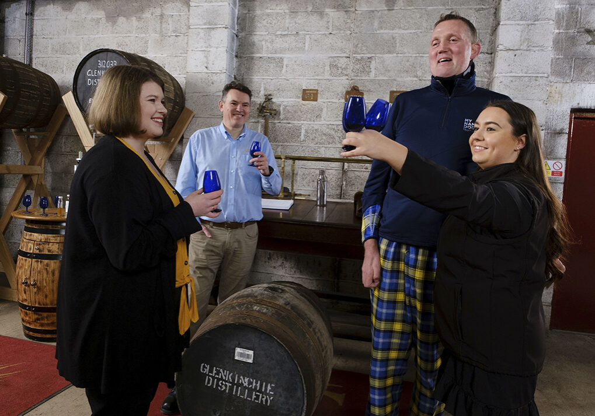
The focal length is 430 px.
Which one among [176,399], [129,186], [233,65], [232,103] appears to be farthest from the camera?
[233,65]

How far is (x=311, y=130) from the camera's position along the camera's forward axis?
3828mm

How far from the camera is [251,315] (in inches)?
71.3

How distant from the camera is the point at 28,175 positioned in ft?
13.3

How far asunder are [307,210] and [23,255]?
207 cm

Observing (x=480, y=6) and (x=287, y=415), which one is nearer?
(x=287, y=415)

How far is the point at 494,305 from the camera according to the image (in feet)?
3.96

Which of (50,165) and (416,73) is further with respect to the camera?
(50,165)

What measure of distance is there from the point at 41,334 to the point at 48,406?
0.96 metres

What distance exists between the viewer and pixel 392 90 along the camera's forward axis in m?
3.64

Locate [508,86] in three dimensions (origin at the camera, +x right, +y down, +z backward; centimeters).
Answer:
(161, -93, -326)

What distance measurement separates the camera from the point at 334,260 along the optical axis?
3803 millimetres

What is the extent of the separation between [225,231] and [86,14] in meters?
3.00

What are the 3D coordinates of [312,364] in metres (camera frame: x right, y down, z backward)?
(0.06, 0.66, -1.79)

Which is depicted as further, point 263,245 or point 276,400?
point 263,245

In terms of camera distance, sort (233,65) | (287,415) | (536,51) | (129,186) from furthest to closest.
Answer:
(233,65) > (536,51) > (287,415) > (129,186)

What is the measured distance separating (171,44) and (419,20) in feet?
7.36

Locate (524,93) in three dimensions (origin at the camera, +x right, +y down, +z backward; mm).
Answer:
(1718, -868, -3240)

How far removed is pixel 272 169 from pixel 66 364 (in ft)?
5.56

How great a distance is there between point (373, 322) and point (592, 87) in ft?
9.59

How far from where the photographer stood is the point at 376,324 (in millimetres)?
1869

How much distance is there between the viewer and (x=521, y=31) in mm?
3223

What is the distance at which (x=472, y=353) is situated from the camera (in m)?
1.24
